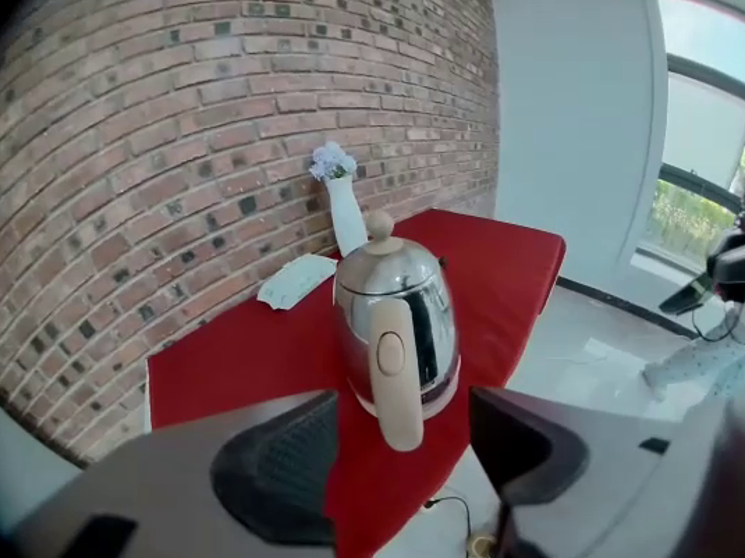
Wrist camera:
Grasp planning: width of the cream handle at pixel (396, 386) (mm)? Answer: 32 millimeters
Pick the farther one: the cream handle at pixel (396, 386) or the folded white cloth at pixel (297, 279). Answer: The folded white cloth
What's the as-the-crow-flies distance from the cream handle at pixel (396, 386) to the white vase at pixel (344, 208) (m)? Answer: 0.543 meters
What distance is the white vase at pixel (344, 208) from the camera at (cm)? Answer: 56.5 centimeters
